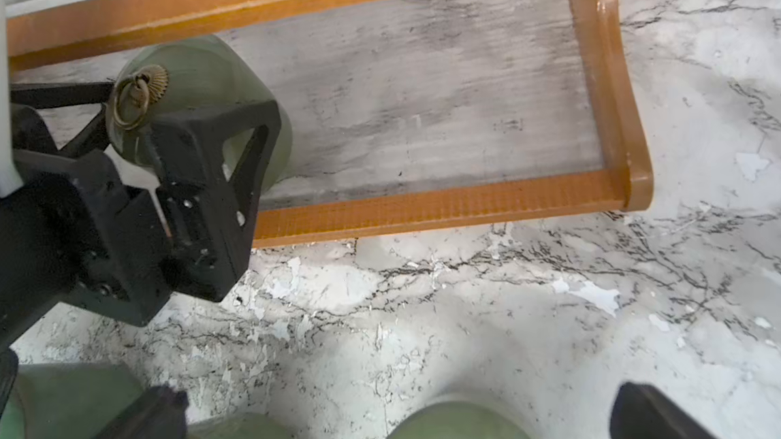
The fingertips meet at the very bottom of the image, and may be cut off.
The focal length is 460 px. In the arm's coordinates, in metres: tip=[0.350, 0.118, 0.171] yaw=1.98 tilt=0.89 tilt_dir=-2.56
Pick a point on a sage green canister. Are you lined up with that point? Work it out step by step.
Sage green canister: at (182, 75)
Going straight down, the gripper lands at: (453, 387)
Gap right in the picture ≈ -0.115 m
Gap up in the picture ≈ 0.129 m
Picture right, in the arm's axes = (cos(yaw), sin(yaw)) = (cos(1.98), sin(1.98)) = (-0.398, 0.917)
Picture up, in the arm's axes = (-sin(yaw), cos(yaw)) = (-0.917, -0.398)
Move = gap right * picture right + gap up * picture up = -0.115 * (-0.398, 0.917) + 0.129 * (-0.917, -0.398) = (-0.073, -0.157) m
Target = tip + move = (0.350, 0.118) + (-0.073, -0.157) = (0.277, -0.039) m
Length of the move = sqrt((-0.073)^2 + (-0.157)^2) = 0.173 m
Lined up (within 0.02 m)? 0.173 >= 0.02, so no
